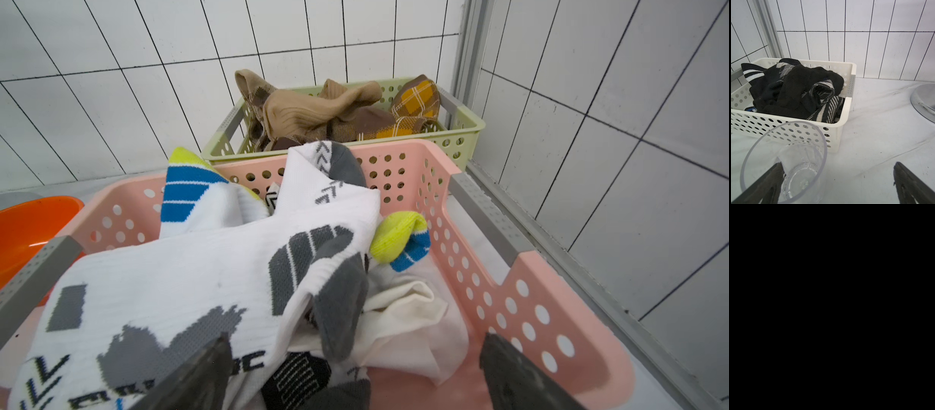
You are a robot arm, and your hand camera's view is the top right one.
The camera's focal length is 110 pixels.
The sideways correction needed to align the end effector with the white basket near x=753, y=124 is 143 mm left.
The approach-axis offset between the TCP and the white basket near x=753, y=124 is 102 mm.
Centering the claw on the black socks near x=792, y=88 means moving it 83 mm left and 7 mm up.
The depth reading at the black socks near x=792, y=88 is 231 mm.
